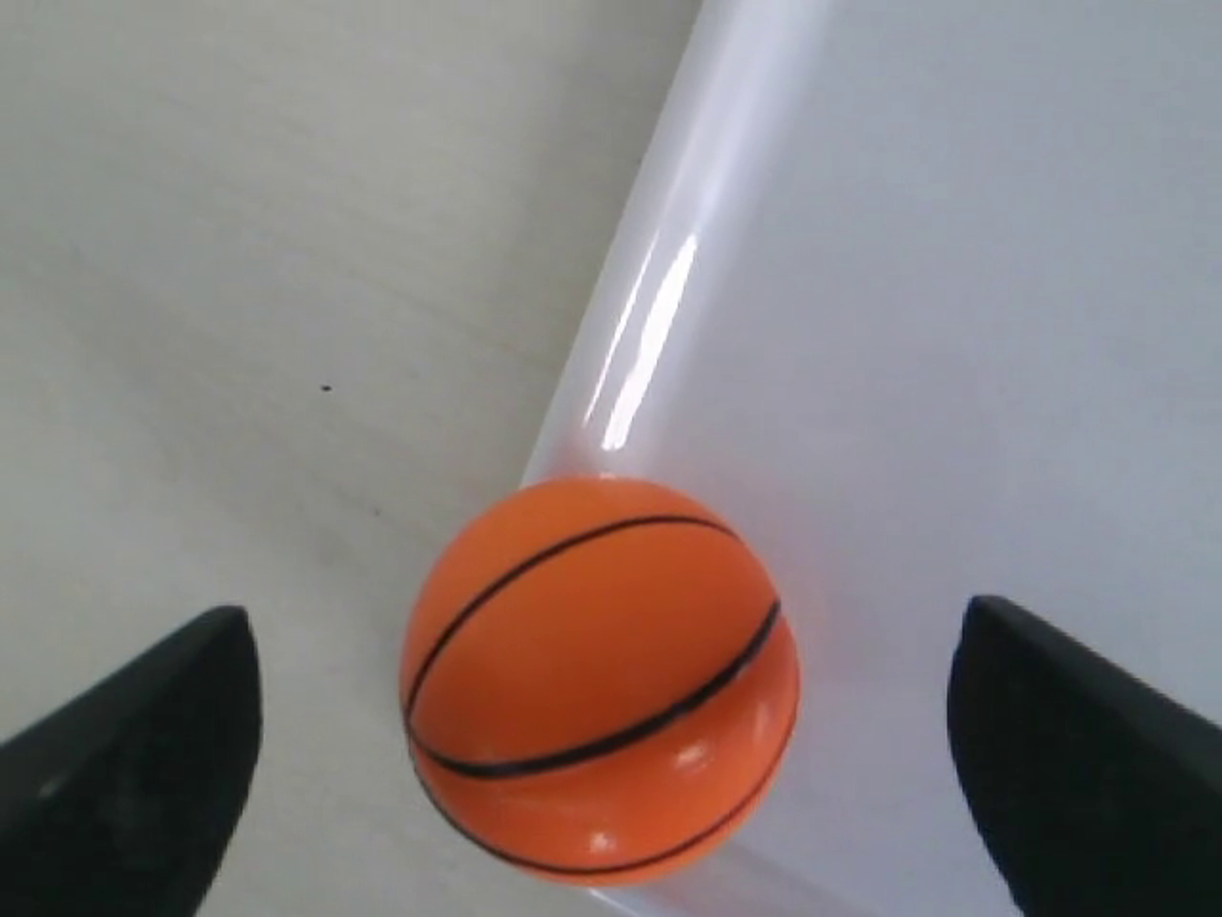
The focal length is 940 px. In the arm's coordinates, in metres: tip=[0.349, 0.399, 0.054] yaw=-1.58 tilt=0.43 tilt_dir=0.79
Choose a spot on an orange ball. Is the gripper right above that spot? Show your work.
Orange ball: at (596, 673)
Going straight down, the gripper lands at: (604, 671)
Error right in the picture ≈ 0.000 m
Error up in the picture ≈ 0.001 m
Picture right, in the arm's axes = (cos(yaw), sin(yaw)) = (cos(-1.58), sin(-1.58)) = (-0.009, -1.000)
Picture up, in the arm's axes = (-sin(yaw), cos(yaw)) = (1.000, -0.009)
Move = error right * picture right + error up * picture up = 0.000 * (-0.009, -1.000) + 0.001 * (1.000, -0.009) = (0.001, 0.000) m
Goal = tip + move = (0.349, 0.399) + (0.001, 0.000) = (0.350, 0.399) m
Distance to move = sqrt(0.001^2 + 0.000^2) = 0.001 m
Lined up (within 0.02 m)? 0.001 < 0.02, so yes
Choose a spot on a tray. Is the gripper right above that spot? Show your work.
Tray: at (993, 287)
Going straight down, the gripper lands at: (604, 671)
Error right in the picture ≈ 0.049 m
Error up in the picture ≈ 0.053 m
Picture right, in the arm's axes = (cos(yaw), sin(yaw)) = (cos(-1.58), sin(-1.58)) = (-0.009, -1.000)
Picture up, in the arm's axes = (-sin(yaw), cos(yaw)) = (1.000, -0.009)
Move = error right * picture right + error up * picture up = 0.049 * (-0.009, -1.000) + 0.053 * (1.000, -0.009) = (0.053, -0.049) m
Goal = tip + move = (0.349, 0.399) + (0.053, -0.049) = (0.402, 0.350) m
Distance to move = sqrt(0.053^2 + (-0.049)^2) = 0.072 m
Lined up (within 0.02 m)? 0.072 >= 0.02, so no
